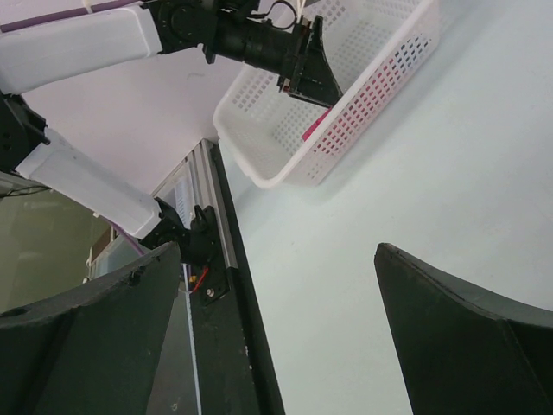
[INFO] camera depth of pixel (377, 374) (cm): 37.4
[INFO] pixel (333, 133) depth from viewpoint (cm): 44.2
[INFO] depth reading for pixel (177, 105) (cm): 74.6
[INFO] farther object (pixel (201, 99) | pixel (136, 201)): pixel (201, 99)
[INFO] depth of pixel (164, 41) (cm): 39.6
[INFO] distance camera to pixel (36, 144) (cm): 39.6
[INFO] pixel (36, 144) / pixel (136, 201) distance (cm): 14.6
